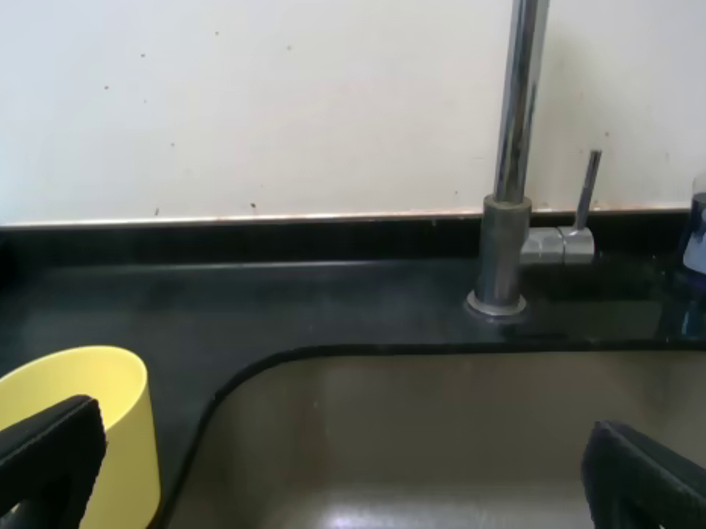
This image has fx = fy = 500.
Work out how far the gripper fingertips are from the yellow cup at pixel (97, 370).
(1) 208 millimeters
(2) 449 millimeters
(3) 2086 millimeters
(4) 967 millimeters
1
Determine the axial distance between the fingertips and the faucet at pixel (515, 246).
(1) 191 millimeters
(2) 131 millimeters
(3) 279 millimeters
3
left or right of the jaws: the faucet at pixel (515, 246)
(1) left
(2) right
2
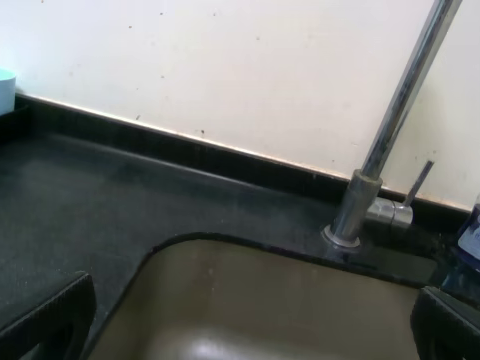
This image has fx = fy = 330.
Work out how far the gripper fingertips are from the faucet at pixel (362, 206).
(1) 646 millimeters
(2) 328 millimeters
2
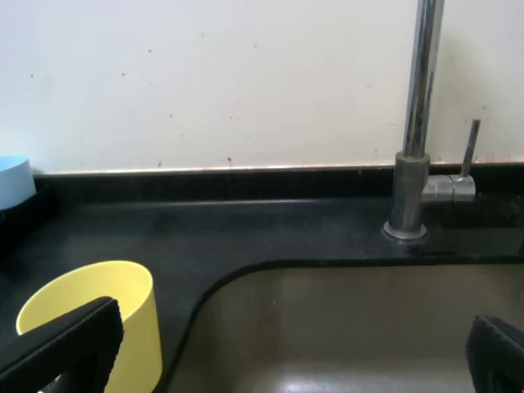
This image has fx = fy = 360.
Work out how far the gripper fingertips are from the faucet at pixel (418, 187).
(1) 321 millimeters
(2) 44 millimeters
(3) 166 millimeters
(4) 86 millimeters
1
